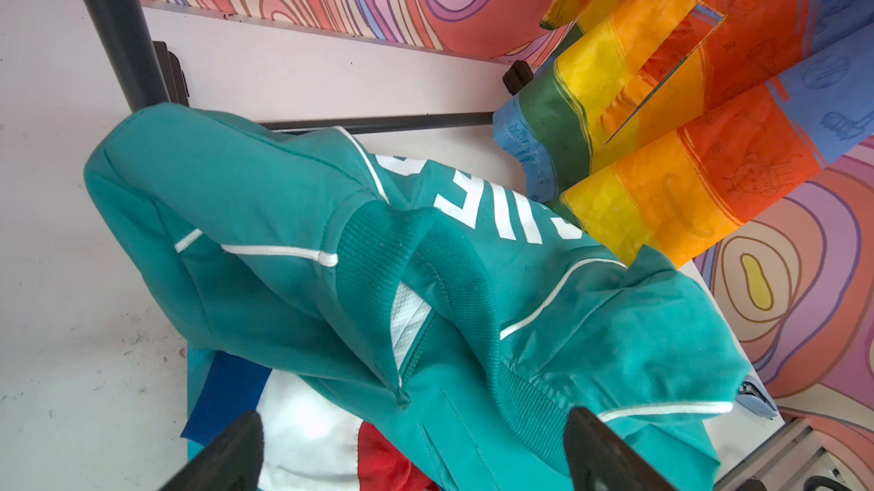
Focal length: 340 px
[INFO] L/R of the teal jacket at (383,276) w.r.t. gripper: Left.
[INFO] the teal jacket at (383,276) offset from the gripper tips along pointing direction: 4 cm.
